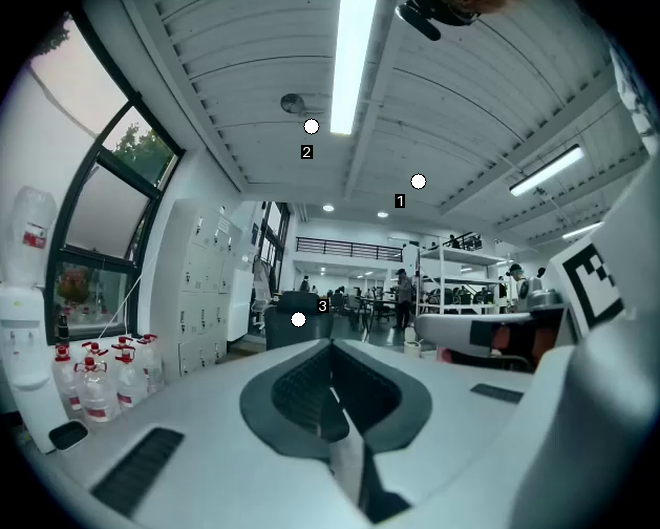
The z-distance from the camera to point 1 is 6.9 feet.
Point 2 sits 4.7 feet from the camera.
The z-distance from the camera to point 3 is 3.7 feet.
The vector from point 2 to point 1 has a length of 5.7 feet.
